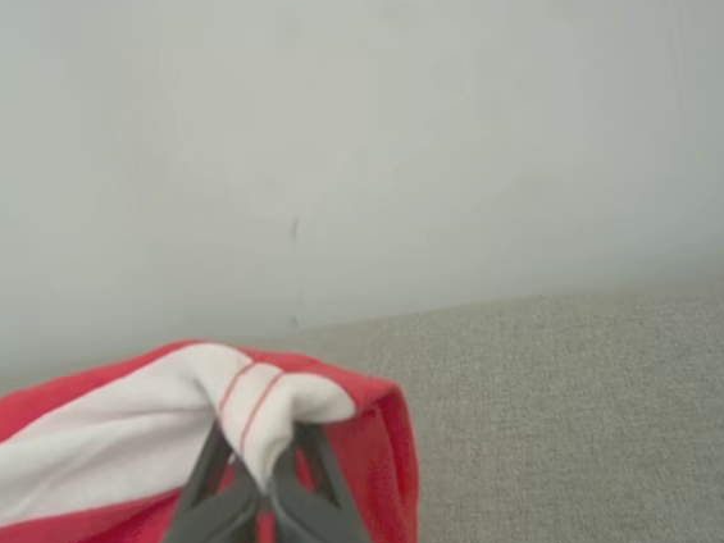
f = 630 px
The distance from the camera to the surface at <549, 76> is 42.2 cm.
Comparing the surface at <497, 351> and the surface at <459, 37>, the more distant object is the surface at <459, 37>.
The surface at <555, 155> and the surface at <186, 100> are 25.3 cm apart.
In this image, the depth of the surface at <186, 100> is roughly 44.3 cm.
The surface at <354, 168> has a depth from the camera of 46.2 cm.
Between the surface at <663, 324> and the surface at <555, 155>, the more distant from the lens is the surface at <555, 155>.
